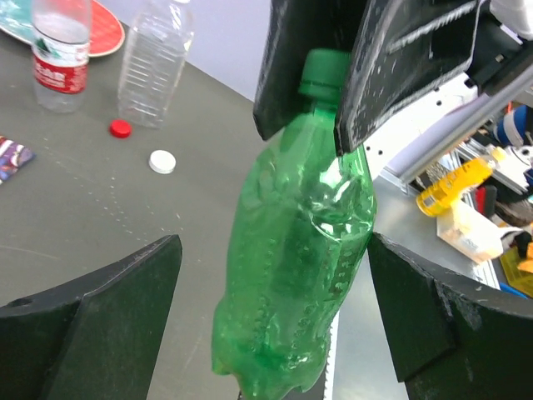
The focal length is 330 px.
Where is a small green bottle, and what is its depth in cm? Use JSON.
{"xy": [304, 221], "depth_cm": 11.9}
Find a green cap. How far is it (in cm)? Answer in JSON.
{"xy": [326, 67], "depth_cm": 12.0}
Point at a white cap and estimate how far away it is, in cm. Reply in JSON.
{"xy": [161, 162], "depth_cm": 52.2}
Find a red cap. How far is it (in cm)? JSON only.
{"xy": [119, 128], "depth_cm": 51.8}
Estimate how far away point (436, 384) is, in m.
0.09
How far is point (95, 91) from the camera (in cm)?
55.1
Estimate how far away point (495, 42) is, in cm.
40.7
